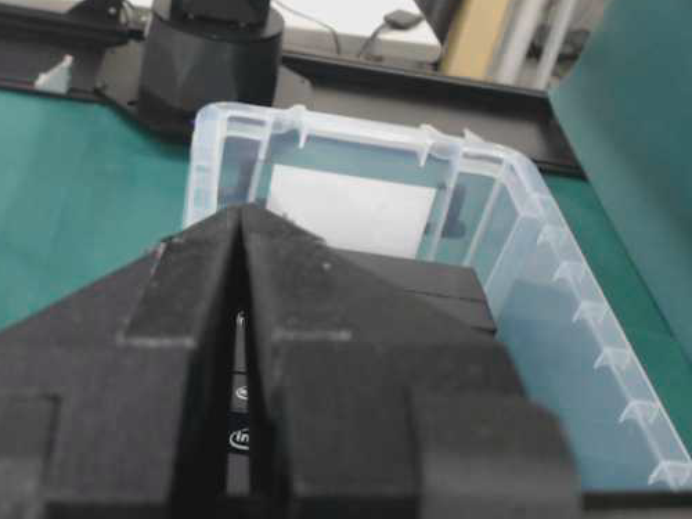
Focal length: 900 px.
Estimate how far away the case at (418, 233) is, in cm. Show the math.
True span ≈ 26.3 cm
Endpoints: (222, 104), (652, 387)
Apparent span = √((652 − 222)² + (387 − 104)²) = 515 px
Distance = focal length × true span ÷ apparent span = 900 × 26.3 ÷ 515 = 46.0 cm
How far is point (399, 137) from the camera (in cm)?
50.6
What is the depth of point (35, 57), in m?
0.844
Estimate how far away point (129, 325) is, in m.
0.097
